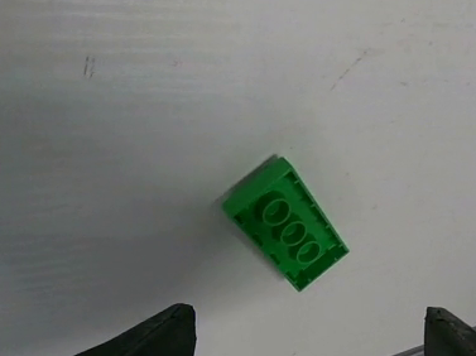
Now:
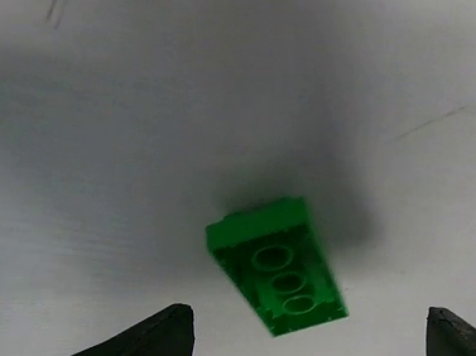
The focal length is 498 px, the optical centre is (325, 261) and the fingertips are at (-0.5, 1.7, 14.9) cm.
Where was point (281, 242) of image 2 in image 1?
[280, 195]
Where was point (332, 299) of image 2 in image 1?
[332, 240]
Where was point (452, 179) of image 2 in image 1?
[381, 110]
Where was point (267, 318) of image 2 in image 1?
[289, 277]
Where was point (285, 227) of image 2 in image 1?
[279, 179]
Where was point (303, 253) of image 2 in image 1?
[297, 200]
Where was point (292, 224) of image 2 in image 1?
[282, 174]
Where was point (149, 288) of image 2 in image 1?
[183, 274]
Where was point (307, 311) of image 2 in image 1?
[317, 258]
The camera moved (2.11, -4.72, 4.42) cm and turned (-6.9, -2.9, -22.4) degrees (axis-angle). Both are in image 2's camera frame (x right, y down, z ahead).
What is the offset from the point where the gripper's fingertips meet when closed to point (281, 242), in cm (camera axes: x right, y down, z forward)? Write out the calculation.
In image 1: (280, 195)
Lens distortion: small
Corrected for the turn = (280, 195) rotated by (6.9, 2.9, 22.4) degrees = (345, 127)
Disparity in y = 127 − 242 = -115 px
Pixels from centre = 127 − 261 = -134 px
Depth = (focal length × move down − pixels from centre × move ahead) / disparity = (498 × (-4.72) − (-134) × 4.42) / (-115) = (-2350.56 − (-592.28)) / (-115) = -1758.28 / (-115) = 15.3 cm
Right of the camera = (x − centre x) × depth / focal length = (281 − 325) × 15.3 / 498 = -1.4 cm
Down from the camera = (y − centre y) × depth / focal length = (242 − 261) × 15.3 / 498 = -0.6 cm
Offset = (right, down, depth) − fingertips = (-1.4, -0.6, 15.3) − (-0.5, 1.7, 14.9) = (-0.9, -2.3, 0.4) cm
Between the fingers? no
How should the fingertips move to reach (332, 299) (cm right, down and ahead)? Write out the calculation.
In image 1: (332, 240)
Lens distortion: small
Corrected for the turn = (332, 240) rotated by (6.9, 2.9, 22.4) degrees = (376, 190)
Disparity in y = 190 − 299 = -109 px
Pixels from centre = 190 − 261 = -71 px
Depth = (focal length × move down − pixels from centre × move ahead) / disparity = (498 × (-4.72) − (-71) × 4.42) / (-109) = (-2350.56 − (-313.82)) / (-109) = -2036.74 / (-109) = 18.7 cm
Right of the camera = (x − centre x) × depth / focal length = (332 − 325) × 18.7 / 498 = 0.3 cm
Down from the camera = (y − centre y) × depth / focal length = (299 − 261) × 18.7 / 498 = 1.4 cm
Offset = (right, down, depth) − fingertips = (0.3, 1.4, 18.7) − (-0.5, 1.7, 14.9) = (0.8, -0.3, 3.8) cm
Between the fingers? no
